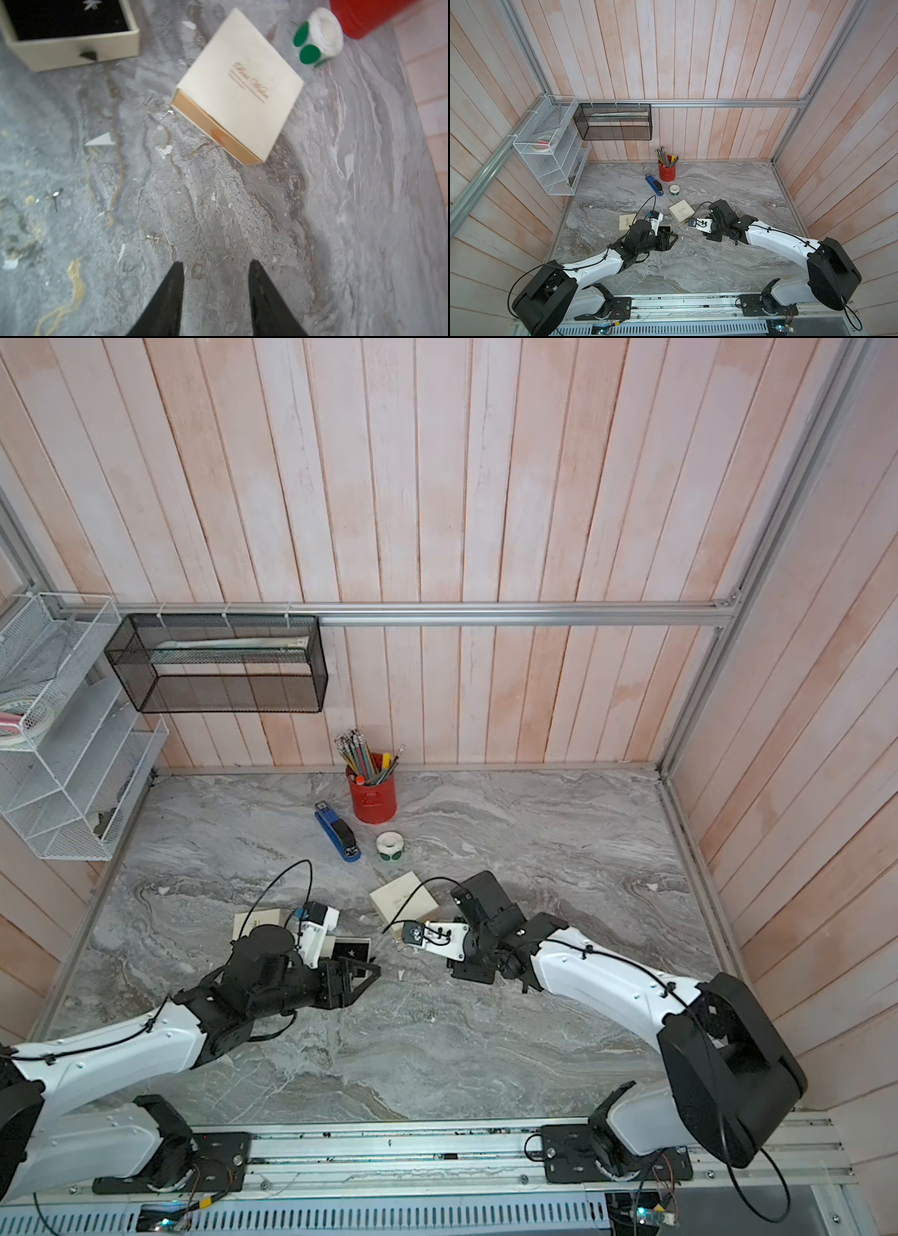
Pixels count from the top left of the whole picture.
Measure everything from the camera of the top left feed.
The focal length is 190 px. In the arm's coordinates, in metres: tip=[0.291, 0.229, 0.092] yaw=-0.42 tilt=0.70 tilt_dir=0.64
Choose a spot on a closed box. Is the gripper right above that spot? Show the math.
Closed box: pixel (239, 85)
Spot straight below the gripper: (185, 238)
Offset right in the image ≈ 0.035 m
Offset up in the image ≈ 0.124 m
Image right, in the arm's axes = (cos(yaw), sin(yaw)) = (cos(-0.42), sin(-0.42)) = (0.913, -0.408)
Image up, in the arm's axes = (-sin(yaw), cos(yaw)) = (0.408, 0.913)
Move = offset right × image right + offset up × image up = 0.035 × (0.913, -0.408) + 0.124 × (0.408, 0.913) = (0.083, 0.099) m
Goal = tip + move = (0.291, 0.229) + (0.083, 0.099) = (0.374, 0.328) m
Distance to move = √(0.083² + 0.099²) = 0.129 m
Lined up (within 0.02 m)? 0.129 ≥ 0.02, so no
